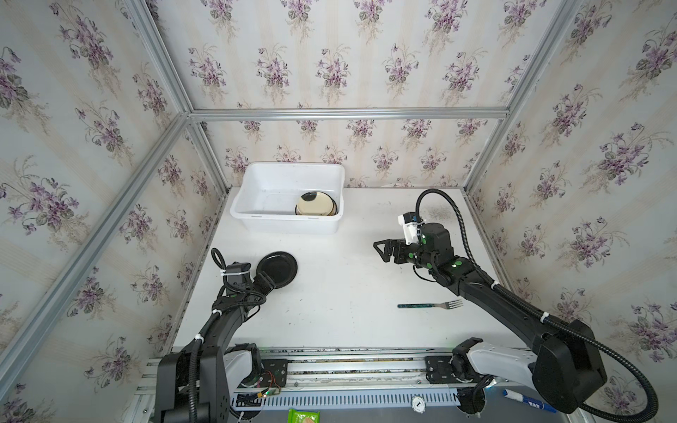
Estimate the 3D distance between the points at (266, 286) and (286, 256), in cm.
17.3
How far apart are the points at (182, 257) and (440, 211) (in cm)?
107.3
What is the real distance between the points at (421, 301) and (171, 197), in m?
0.939
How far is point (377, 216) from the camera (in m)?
1.142
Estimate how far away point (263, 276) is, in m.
0.813
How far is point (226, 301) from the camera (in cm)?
61.5
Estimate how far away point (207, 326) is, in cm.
50.8
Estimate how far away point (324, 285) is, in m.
0.930
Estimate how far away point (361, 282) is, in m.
0.932
